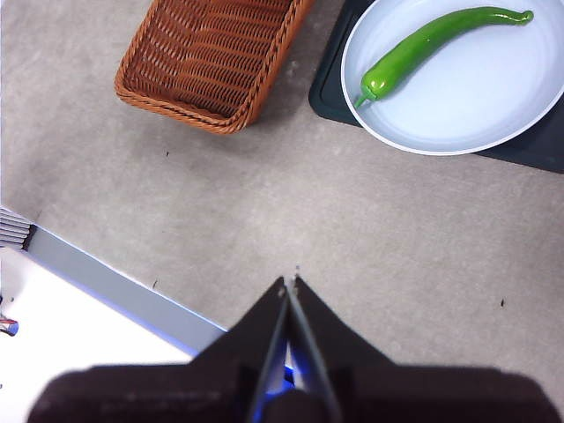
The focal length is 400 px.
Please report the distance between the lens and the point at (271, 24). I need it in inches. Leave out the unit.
18.7
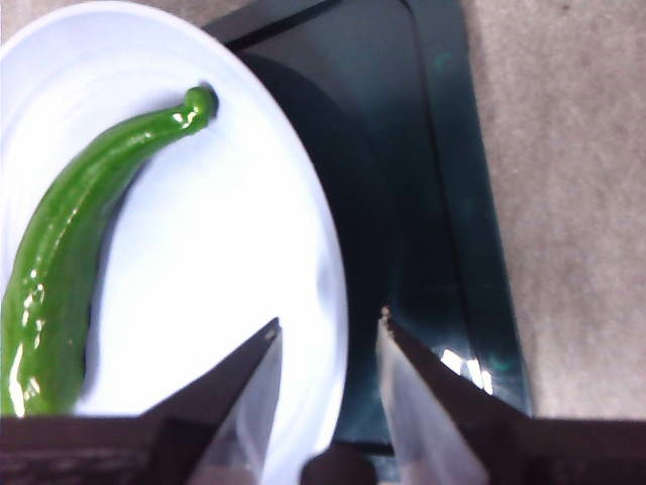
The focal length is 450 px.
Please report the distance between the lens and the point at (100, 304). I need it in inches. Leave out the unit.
8.0
